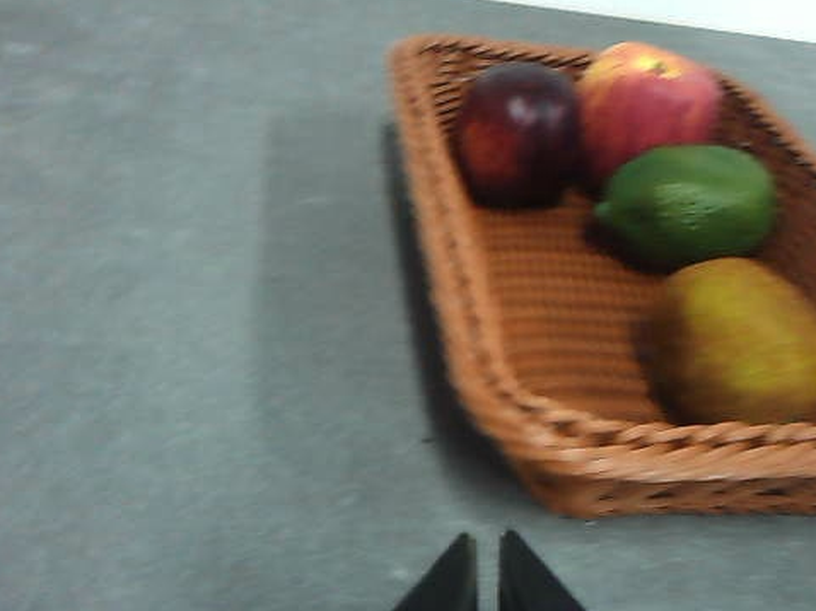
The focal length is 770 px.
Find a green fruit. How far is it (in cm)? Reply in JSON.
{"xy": [690, 202], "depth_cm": 33.0}
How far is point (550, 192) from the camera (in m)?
0.378
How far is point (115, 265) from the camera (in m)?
0.311
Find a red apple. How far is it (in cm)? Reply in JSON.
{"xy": [647, 106], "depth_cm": 35.7}
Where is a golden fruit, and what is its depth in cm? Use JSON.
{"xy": [746, 340], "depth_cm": 25.6}
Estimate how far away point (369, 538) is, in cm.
23.3
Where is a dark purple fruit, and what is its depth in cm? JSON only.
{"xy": [516, 130], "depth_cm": 34.7}
